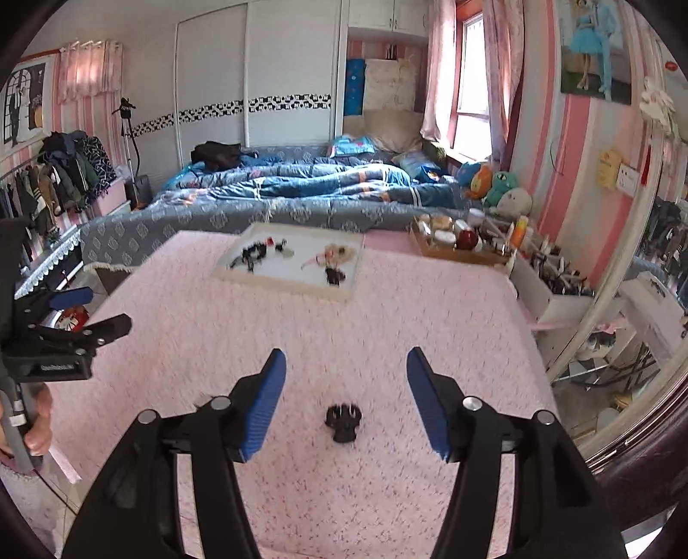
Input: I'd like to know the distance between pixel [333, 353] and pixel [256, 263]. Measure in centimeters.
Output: 32.0
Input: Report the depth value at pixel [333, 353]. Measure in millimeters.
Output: 437
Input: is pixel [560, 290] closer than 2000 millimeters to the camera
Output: yep
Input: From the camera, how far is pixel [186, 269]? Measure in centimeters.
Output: 59.7
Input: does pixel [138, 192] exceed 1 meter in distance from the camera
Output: yep
